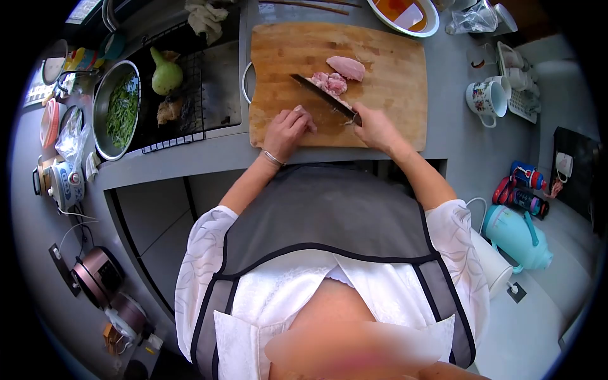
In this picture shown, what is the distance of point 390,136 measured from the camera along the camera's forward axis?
0.30 m

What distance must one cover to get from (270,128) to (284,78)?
129 millimetres

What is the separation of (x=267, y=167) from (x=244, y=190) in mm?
65

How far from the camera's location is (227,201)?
1.140 ft

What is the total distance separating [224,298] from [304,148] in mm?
372

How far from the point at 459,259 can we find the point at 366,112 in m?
0.29

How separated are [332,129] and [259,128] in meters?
0.17

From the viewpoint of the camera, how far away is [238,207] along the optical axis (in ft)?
1.13

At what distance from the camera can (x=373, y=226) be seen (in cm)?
20.9

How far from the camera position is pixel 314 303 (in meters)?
0.17

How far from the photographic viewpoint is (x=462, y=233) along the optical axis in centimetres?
19.4

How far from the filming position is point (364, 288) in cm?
16.2

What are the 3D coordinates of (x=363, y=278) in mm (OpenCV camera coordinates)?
(52, 85, 172)

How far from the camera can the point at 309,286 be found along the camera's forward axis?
0.16 metres

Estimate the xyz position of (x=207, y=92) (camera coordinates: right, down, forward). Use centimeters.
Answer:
(-39.7, -38.5, 60.1)

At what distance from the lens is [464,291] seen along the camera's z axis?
14.9 cm

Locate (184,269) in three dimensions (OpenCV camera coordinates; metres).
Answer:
(-0.163, 0.102, 0.200)
